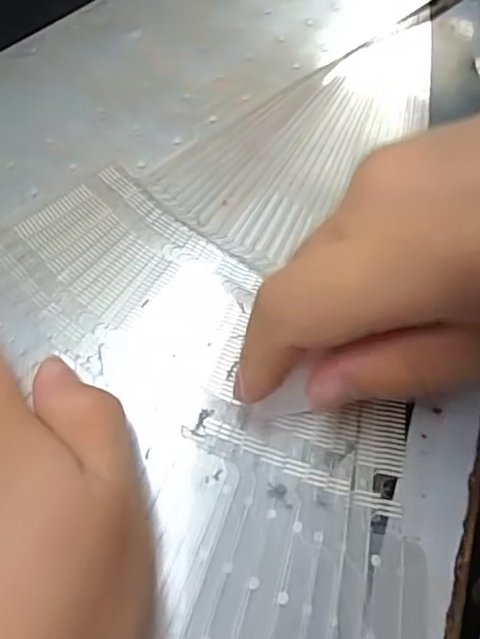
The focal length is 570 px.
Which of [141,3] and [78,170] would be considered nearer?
[78,170]

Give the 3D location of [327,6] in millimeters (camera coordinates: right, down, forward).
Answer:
(43, -154, 263)

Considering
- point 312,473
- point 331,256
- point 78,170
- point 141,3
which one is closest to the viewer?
point 331,256

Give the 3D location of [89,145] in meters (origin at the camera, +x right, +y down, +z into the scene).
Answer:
(-0.063, -0.073, 0.229)

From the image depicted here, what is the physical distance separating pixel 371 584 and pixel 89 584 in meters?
0.08

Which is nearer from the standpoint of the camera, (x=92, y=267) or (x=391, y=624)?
(x=391, y=624)

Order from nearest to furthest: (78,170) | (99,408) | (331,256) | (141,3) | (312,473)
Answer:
(331,256) < (99,408) < (312,473) < (78,170) < (141,3)

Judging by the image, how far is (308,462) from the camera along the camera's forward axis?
19.2 centimetres

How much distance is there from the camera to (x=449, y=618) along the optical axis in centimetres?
17.9

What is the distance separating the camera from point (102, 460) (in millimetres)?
161

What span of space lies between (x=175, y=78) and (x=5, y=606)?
203 mm

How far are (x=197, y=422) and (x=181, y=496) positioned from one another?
2.2 cm

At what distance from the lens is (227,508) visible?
0.18 metres

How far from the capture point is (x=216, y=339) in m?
0.20

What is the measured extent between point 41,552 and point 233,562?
6.1 cm

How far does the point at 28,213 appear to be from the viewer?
0.22m

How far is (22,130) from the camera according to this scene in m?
0.24

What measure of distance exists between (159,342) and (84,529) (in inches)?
2.68

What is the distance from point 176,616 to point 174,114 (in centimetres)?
18.0

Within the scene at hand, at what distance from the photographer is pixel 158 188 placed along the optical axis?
222mm

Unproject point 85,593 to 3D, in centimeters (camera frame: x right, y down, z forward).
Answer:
(-3.5, 6.0, 14.0)

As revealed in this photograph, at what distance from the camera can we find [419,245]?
13.0 centimetres
